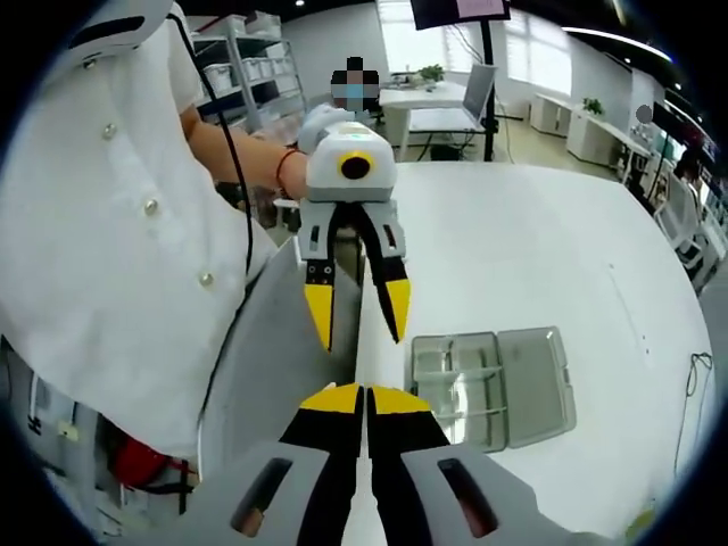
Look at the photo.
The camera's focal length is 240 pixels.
the spot at pixel (x=493, y=448) → the box at (x=488, y=388) length (cm):
9.2
the box at (x=488, y=388) depth (cm):
27.2
depth excess of the spot at pixel (x=348, y=372) over the spot at pixel (x=191, y=287) (cm):
19.8
distance from camera to the spot at pixel (x=171, y=348) (cm):
14.2
camera depth of the spot at pixel (x=211, y=446) (cm):
15.0
the spot at pixel (x=493, y=448) camera distance (cm):
19.4
